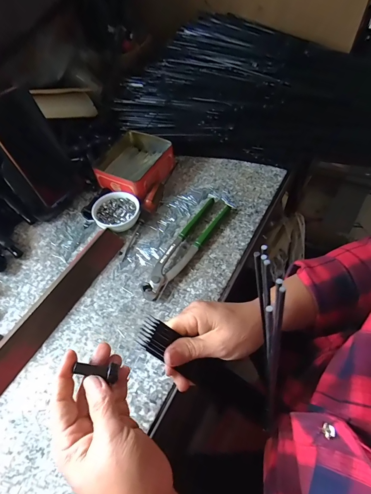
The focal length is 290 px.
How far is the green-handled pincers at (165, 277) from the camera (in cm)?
43.2
